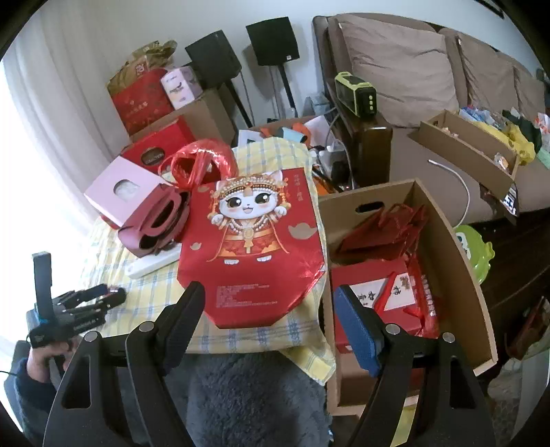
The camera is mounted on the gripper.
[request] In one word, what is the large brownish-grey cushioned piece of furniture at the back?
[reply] Sofa
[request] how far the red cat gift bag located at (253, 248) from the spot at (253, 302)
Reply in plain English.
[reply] Around 2.3 inches, point to point.
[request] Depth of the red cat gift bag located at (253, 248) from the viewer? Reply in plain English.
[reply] Estimated at 8.4 inches.
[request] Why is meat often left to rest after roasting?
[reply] Resting helps the meat hold on to its juices when it is cut.
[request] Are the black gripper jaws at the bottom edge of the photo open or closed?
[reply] The gripper jaws are open.
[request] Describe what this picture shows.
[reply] A cluttered room has a cloth-covered table holding a shiny red item with a cartoon cat on it, beside an open cardboard box of red items, with a sofa behind and black robot grippers in view.
